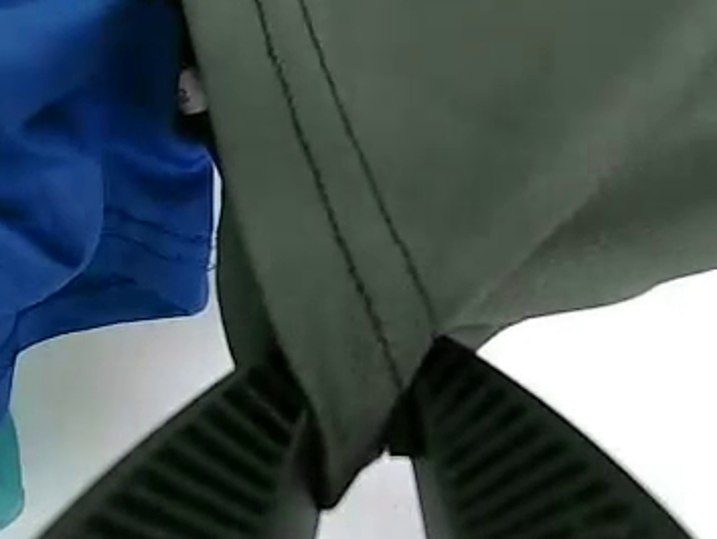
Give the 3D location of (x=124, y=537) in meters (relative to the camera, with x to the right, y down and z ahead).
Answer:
(-0.022, 0.025, 0.092)

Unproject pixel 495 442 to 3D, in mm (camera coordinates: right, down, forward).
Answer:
(15, 19, 103)

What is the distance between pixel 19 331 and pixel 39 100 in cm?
8.1

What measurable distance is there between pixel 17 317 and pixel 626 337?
16.1cm

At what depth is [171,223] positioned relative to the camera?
239 mm

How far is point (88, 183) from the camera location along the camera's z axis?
8.45 inches

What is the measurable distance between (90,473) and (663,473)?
6.61 inches

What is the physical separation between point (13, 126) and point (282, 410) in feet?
0.37

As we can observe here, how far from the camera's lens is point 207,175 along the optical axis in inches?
9.52

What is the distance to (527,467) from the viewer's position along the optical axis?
0.10m

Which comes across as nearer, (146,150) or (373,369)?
(373,369)

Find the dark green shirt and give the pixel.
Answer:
[588,84]

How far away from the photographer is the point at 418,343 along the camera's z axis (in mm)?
124

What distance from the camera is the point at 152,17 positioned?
0.20m

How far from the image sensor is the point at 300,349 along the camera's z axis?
121mm

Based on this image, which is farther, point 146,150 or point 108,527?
point 146,150

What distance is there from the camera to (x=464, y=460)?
102mm

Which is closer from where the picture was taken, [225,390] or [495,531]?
[495,531]
